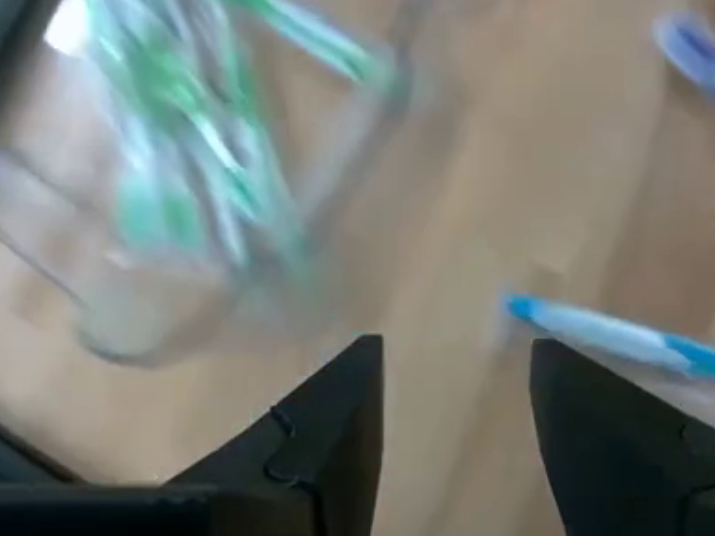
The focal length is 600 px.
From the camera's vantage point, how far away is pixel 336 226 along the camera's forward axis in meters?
0.259

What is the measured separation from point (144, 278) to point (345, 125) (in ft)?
0.365

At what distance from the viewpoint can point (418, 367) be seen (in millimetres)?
239

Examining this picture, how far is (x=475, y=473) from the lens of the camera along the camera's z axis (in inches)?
8.83

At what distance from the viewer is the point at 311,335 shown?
0.829ft

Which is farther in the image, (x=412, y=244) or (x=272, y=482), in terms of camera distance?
(x=412, y=244)

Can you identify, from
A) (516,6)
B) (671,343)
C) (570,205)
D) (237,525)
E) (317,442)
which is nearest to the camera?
(237,525)

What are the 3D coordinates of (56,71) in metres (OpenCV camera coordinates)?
(-0.151, -0.099, 0.314)

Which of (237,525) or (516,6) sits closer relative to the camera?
(237,525)

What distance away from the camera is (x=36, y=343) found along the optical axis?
0.938 ft

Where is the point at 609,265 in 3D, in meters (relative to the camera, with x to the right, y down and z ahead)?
(0.098, -0.001, 0.228)

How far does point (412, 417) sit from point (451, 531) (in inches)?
1.73

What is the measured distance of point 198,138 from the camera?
0.266 m

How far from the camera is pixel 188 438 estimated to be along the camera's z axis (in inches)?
10.09

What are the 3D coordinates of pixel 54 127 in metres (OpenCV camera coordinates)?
(-0.150, -0.070, 0.310)

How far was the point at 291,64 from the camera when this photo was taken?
27.4cm

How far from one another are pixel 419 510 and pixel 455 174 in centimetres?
13.6

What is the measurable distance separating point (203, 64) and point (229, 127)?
0.112ft

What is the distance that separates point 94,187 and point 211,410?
12.3 centimetres

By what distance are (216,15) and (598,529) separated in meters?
0.272

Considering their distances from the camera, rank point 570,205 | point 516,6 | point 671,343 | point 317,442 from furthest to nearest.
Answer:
point 516,6 > point 570,205 > point 671,343 > point 317,442

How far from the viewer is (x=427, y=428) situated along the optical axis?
0.233 m

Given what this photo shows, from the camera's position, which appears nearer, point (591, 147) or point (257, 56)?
point (591, 147)
